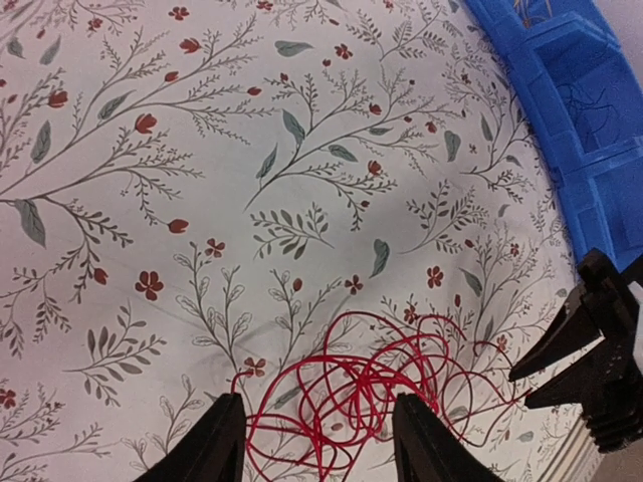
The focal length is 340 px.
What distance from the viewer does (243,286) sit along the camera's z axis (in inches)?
7.92

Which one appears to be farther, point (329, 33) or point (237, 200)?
point (329, 33)

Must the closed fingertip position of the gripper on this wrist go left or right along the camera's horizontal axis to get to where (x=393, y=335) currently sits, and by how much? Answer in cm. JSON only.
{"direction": "right", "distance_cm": 5.1}

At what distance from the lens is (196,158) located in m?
0.21

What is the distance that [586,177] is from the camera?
0.906ft

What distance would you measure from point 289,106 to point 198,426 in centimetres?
21.6

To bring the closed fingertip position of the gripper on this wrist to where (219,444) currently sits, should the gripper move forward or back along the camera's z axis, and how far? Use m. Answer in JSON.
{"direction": "back", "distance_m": 0.025}

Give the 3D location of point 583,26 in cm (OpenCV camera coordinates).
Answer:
(29.9, -23.7, 25.6)

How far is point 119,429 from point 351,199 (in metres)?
0.21

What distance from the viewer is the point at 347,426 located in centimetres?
20.4

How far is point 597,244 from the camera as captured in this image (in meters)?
0.28

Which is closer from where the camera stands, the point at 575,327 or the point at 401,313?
the point at 575,327

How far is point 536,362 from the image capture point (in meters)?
0.18

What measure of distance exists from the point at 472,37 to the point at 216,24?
11.75 inches

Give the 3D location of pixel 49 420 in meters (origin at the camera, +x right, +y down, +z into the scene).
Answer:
(-0.163, 0.112, 0.143)

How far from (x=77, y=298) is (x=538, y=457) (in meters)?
0.43

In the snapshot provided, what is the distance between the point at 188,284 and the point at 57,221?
0.09m

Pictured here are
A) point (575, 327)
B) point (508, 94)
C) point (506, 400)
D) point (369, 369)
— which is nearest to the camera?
point (575, 327)

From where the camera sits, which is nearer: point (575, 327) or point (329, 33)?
point (575, 327)

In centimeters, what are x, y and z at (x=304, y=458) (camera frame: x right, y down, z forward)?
(-0.9, 14.4, 19.0)

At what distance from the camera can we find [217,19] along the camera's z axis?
231 millimetres

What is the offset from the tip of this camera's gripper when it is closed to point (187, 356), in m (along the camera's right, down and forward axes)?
(-0.077, 0.019, 0.088)

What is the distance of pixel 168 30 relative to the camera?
0.22 metres

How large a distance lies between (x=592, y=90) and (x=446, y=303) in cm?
45.2

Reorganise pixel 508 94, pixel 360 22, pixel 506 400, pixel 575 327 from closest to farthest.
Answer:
pixel 575 327, pixel 506 400, pixel 360 22, pixel 508 94

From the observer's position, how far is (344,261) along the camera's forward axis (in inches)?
8.88

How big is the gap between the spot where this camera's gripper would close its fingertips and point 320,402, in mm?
121
